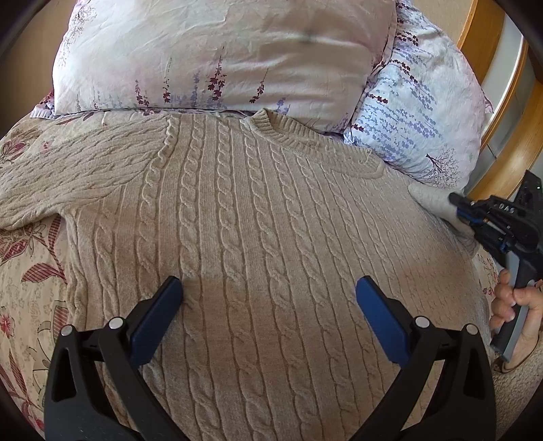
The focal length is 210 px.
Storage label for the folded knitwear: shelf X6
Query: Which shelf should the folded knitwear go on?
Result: Shelf X6
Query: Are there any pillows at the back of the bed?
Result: Yes, there are pillows at the back of the bed.
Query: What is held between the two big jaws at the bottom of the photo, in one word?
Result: Nothing
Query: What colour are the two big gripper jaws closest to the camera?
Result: The two jaws are black.
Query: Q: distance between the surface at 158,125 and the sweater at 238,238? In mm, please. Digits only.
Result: 159
